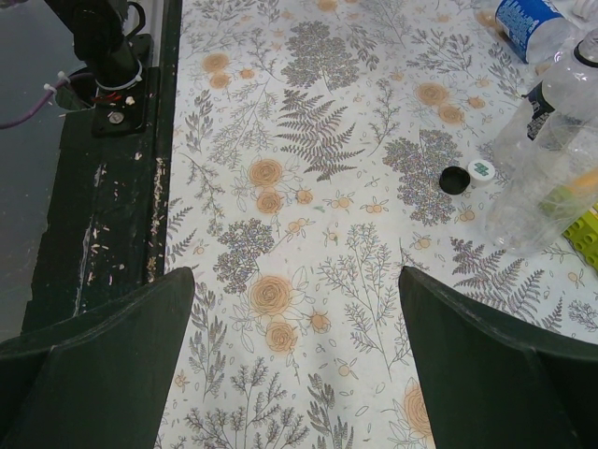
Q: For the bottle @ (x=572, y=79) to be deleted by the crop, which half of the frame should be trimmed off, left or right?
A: Right.
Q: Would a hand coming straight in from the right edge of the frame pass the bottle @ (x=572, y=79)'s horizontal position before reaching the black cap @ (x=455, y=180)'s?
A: Yes.
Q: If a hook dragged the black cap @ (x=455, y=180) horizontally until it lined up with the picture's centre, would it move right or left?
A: Left.
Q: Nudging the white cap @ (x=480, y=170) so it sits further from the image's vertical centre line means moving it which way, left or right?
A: Right.
